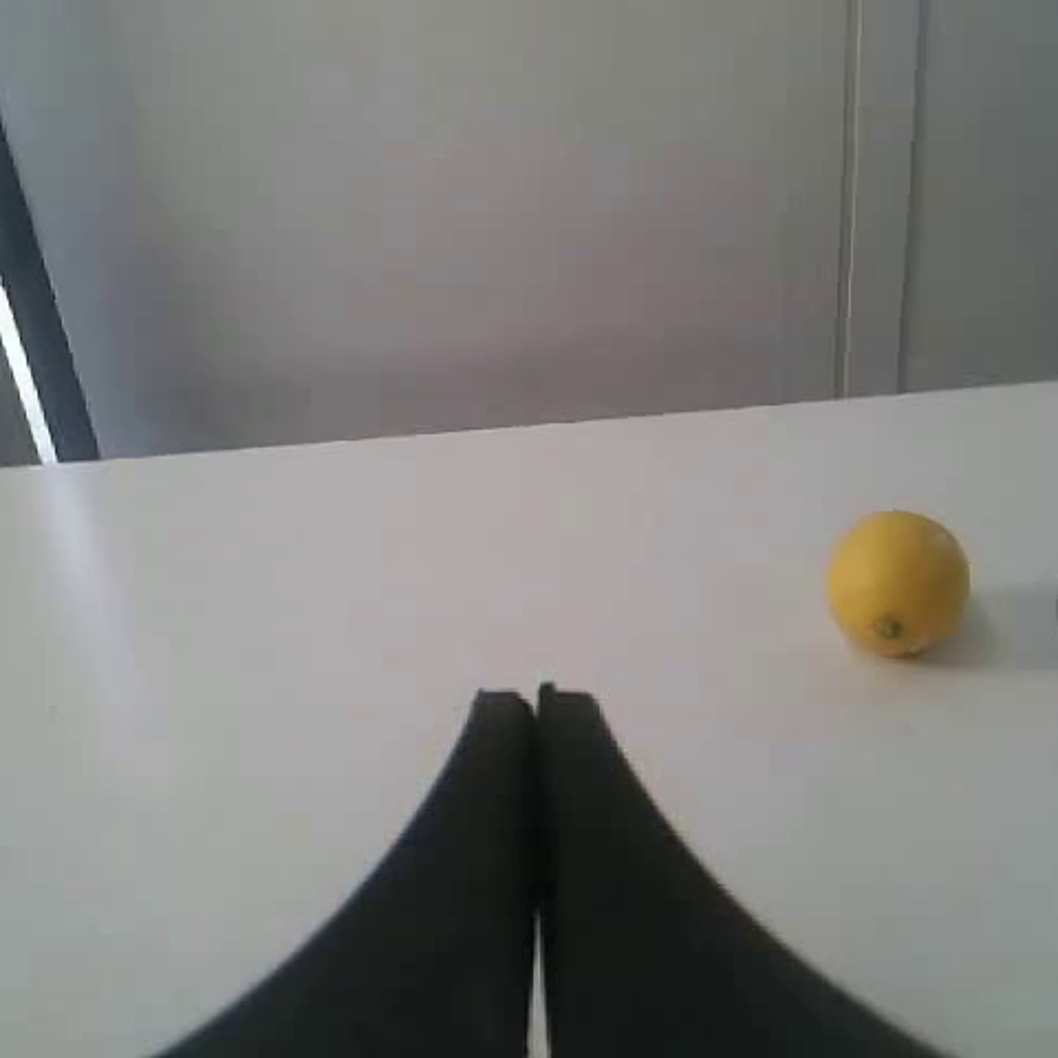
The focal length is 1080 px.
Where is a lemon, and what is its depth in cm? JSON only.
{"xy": [898, 574], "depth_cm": 43.9}
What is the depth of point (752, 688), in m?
0.455
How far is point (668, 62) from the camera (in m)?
0.924
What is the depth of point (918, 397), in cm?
73.9
